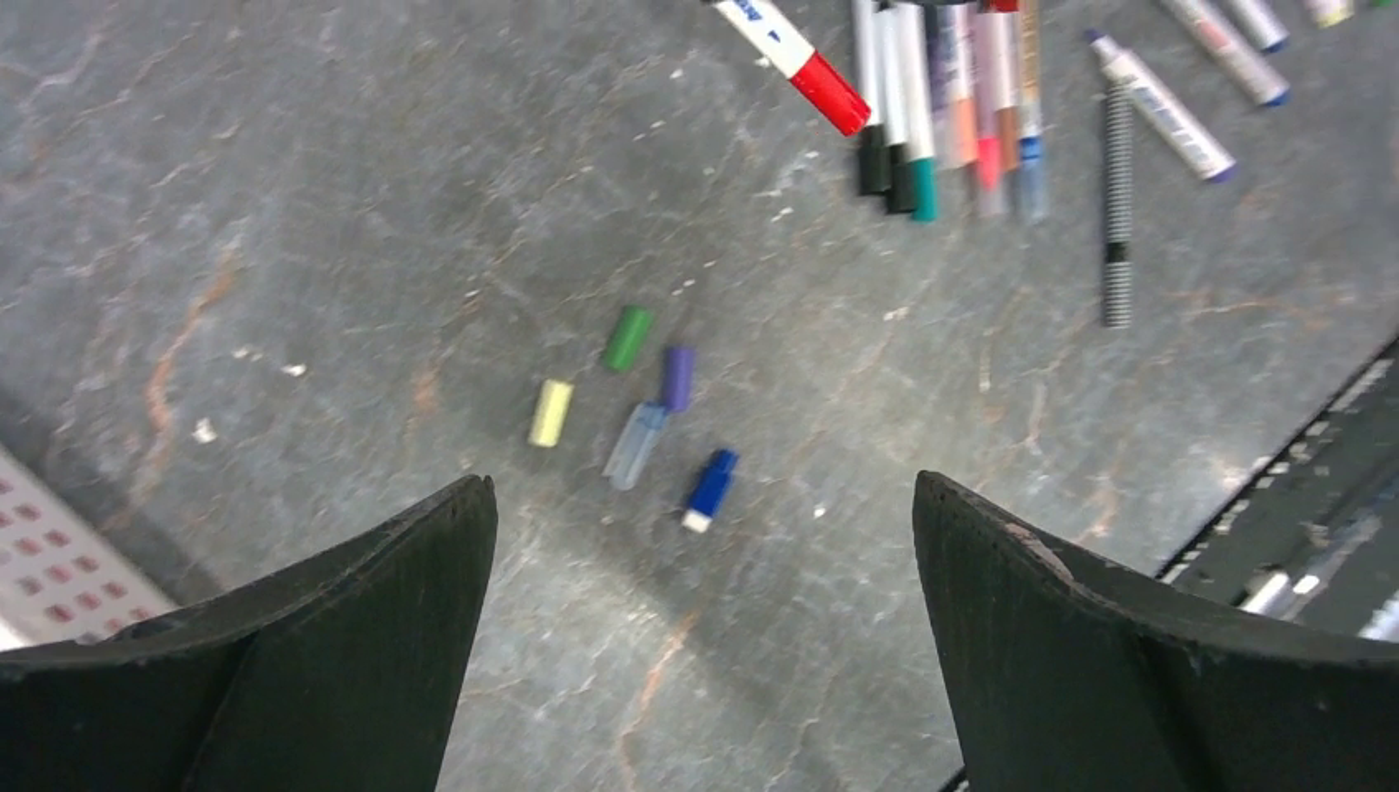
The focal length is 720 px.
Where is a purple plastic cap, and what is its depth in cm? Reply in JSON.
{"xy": [682, 353], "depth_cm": 33.8}
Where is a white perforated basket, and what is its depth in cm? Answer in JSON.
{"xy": [75, 593], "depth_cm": 27.3}
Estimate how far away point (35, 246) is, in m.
0.303
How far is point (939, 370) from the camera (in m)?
0.371
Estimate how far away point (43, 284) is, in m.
0.304
